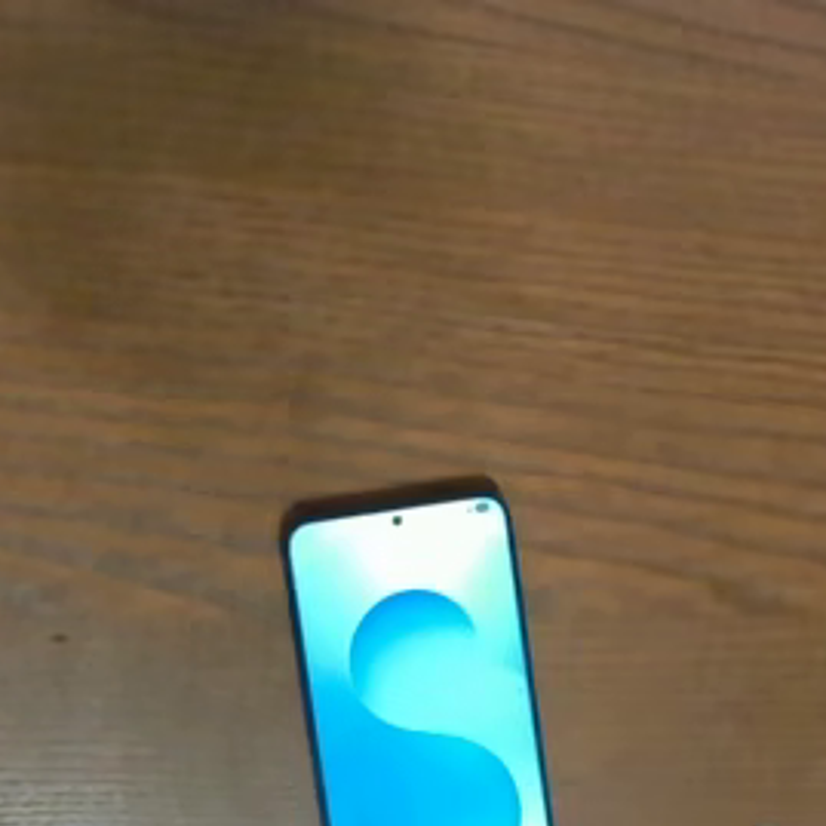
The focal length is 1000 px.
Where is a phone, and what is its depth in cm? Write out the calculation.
Position in the image: (422, 716)
Edge pixels: (313, 752), (535, 722)
Span in pixels = √((535 - 313)² + (752 - 722)²) = 224 px
True span ≈ 7.3 cm
Depth = focal length × true span / span in pixels = 1000 × 7.3 / 224 = 32.6 cm
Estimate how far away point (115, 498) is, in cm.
31.4
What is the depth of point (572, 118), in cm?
33.7
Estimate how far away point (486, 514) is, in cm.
32.2
